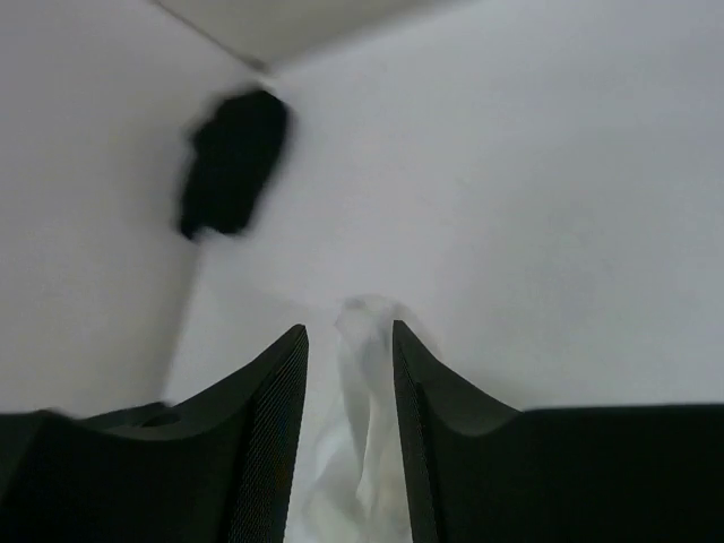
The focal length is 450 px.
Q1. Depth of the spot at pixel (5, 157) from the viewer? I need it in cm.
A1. 57.7 cm, roughly.

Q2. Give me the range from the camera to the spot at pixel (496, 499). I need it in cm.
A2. The spot at pixel (496, 499) sits about 4.6 cm away.

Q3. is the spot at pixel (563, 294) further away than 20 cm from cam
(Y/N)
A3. Y.

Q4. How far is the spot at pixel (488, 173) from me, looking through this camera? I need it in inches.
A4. It's about 12.9 in away.

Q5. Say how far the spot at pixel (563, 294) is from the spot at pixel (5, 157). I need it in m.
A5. Somewhere around 0.688 m.

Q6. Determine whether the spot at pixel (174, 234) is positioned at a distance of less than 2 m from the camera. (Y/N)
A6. Y.

